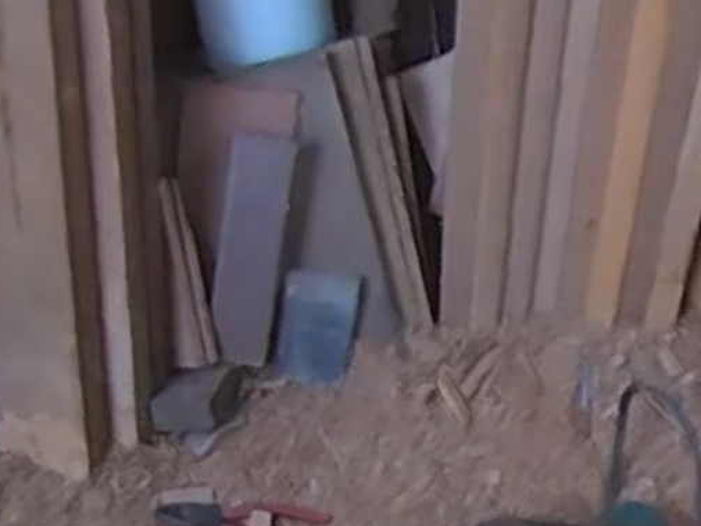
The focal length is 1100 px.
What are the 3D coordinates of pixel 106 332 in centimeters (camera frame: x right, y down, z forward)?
(-27.1, 7.7, 121.1)

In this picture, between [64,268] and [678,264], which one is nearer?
[64,268]

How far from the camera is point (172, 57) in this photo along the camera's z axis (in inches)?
53.70

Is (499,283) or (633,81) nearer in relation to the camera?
(633,81)

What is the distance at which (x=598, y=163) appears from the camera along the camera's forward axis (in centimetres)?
127.6

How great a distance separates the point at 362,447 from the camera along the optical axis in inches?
49.39

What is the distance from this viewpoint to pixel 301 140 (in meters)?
1.262

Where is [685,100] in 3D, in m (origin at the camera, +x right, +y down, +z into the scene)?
(0.361, -0.174, 1.209)

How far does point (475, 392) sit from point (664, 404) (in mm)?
219

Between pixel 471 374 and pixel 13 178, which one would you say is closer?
pixel 13 178

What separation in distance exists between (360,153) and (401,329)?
8.52 inches

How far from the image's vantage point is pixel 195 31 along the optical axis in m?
1.347

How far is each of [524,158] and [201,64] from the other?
42.4 cm

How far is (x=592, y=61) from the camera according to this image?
1.212 meters

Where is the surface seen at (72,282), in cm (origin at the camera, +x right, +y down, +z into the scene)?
(-30.0, 2.1, 118.1)

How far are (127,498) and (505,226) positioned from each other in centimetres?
54.9

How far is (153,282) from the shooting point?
1277 mm

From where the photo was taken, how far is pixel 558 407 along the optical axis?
50.89 inches

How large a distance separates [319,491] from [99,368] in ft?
0.920

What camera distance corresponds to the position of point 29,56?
1085 millimetres

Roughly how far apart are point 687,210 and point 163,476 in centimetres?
66.7
